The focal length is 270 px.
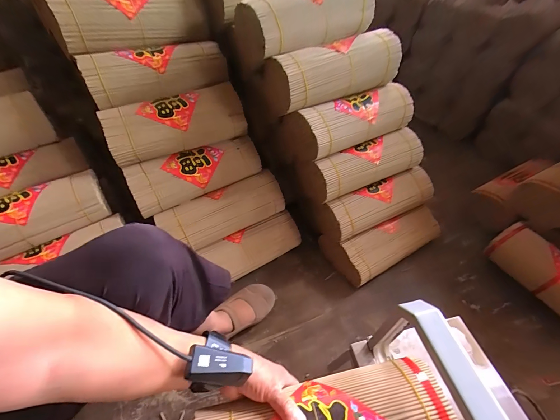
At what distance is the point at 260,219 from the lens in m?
0.73

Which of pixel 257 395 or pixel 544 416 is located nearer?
pixel 257 395

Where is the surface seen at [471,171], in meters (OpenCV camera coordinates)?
(0.797, -0.162, 1.125)

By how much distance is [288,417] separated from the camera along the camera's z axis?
31.5cm

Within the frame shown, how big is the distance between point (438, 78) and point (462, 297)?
0.96 meters

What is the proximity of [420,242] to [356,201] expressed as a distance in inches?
9.07

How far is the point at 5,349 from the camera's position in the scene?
0.19 m

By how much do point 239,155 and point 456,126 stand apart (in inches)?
40.37

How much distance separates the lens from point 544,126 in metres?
0.97

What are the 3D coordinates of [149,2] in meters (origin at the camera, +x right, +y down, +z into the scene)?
(-0.303, -0.480, 0.626)

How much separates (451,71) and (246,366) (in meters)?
1.36

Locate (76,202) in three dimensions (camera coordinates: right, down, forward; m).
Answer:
(-0.440, -0.016, 0.585)

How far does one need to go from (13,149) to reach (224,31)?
57.9 centimetres

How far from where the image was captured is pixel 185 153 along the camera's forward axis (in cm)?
66.0

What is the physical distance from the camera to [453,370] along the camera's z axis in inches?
12.46

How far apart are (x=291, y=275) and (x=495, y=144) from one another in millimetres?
996

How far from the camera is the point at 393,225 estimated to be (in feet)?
2.53

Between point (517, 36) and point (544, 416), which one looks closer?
point (544, 416)

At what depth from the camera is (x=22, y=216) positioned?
1.793ft

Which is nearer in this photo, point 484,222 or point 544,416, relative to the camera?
point 544,416

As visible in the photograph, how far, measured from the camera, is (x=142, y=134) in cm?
60.9

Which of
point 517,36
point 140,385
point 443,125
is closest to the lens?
point 140,385

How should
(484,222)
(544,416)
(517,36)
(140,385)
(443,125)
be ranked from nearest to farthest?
(140,385) < (544,416) < (484,222) < (517,36) < (443,125)
